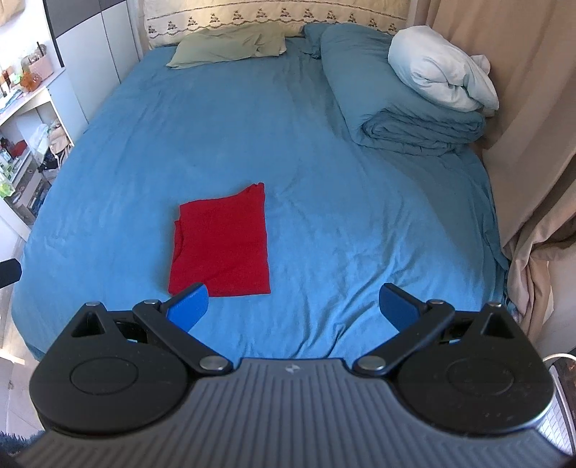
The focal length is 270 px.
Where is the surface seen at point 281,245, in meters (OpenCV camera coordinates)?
(-0.027, 0.046, 0.664)

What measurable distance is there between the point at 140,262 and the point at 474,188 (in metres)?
1.099

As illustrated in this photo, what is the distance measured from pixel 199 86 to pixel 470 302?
1389 millimetres

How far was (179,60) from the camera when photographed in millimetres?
1234

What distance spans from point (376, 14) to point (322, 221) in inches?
62.01

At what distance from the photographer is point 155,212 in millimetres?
702

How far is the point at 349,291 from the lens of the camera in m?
0.605

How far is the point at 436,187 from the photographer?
807 mm

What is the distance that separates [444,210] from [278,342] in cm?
63.0

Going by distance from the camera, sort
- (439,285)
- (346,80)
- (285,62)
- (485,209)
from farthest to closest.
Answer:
1. (285,62)
2. (346,80)
3. (485,209)
4. (439,285)

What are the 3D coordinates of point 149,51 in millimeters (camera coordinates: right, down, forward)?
(-1025, -1261, 1424)

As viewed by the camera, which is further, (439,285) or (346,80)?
(346,80)

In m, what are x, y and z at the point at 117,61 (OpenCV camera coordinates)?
(-1.181, -1.121, 1.263)

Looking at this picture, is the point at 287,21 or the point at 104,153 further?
the point at 287,21

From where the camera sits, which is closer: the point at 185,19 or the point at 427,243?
the point at 427,243

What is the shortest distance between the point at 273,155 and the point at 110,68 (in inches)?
55.51

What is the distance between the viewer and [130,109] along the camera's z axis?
3.314ft

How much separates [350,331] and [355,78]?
0.877 meters

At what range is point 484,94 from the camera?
63.4 centimetres

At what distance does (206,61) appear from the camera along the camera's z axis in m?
1.253

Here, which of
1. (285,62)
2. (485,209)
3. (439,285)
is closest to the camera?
(439,285)

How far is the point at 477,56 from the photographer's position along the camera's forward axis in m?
0.623

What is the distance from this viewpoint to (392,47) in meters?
0.779
